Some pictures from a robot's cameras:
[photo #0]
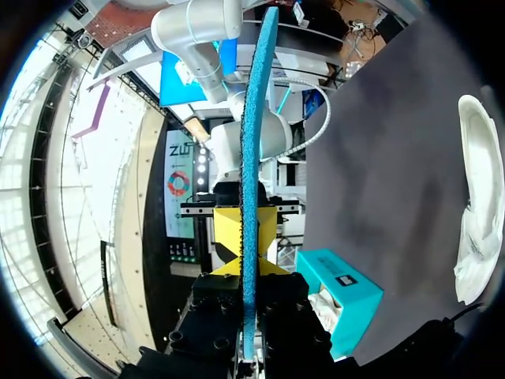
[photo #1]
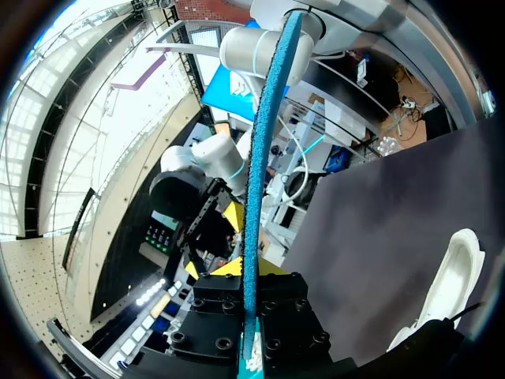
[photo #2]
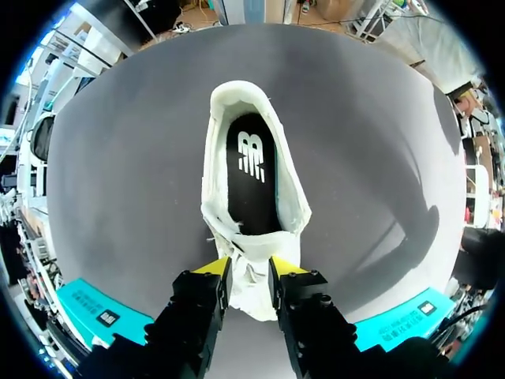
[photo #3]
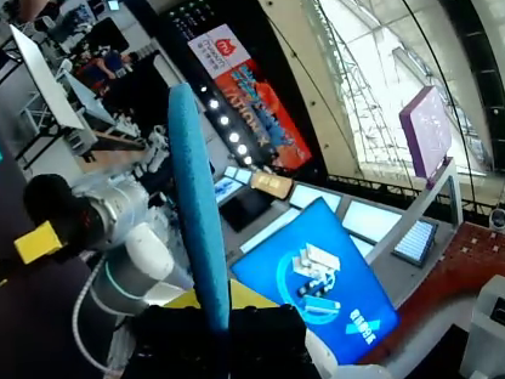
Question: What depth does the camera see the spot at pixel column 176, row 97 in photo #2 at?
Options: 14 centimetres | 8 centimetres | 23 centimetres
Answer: 23 centimetres

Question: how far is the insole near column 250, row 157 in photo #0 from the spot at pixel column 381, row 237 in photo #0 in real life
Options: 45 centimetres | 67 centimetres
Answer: 45 centimetres

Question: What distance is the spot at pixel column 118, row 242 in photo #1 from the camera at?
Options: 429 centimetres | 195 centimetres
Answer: 429 centimetres

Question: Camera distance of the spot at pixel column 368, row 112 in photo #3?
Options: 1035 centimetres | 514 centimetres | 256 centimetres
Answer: 514 centimetres

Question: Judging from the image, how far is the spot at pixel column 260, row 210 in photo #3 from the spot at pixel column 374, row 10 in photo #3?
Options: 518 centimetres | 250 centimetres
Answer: 518 centimetres

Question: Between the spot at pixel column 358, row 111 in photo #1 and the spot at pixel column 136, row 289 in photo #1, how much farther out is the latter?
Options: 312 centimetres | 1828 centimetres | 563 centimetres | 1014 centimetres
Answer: 312 centimetres

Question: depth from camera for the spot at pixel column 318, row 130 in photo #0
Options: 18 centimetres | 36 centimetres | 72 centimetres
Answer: 72 centimetres

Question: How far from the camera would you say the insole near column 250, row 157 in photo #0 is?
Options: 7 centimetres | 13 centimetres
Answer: 7 centimetres

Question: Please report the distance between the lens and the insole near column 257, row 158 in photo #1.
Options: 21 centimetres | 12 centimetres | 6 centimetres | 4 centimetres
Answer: 6 centimetres

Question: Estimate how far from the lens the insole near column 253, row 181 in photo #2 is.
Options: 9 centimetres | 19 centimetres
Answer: 19 centimetres

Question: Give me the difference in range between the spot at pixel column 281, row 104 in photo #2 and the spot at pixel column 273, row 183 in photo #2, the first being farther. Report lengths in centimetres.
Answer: 3 centimetres.

